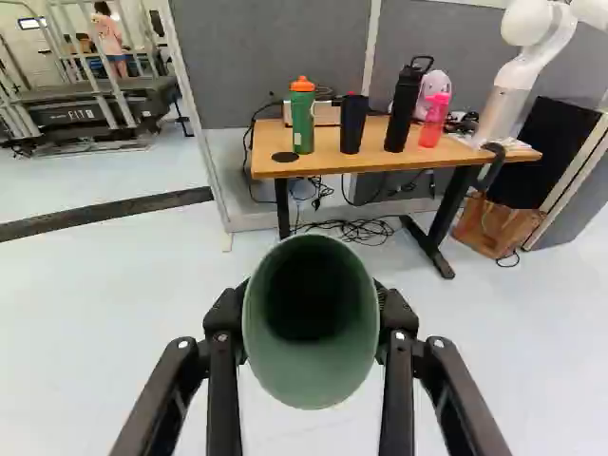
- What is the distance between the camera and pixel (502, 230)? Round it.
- 1.3 m
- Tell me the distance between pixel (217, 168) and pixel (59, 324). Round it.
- 1.1 m
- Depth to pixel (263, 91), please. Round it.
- 1.1 m
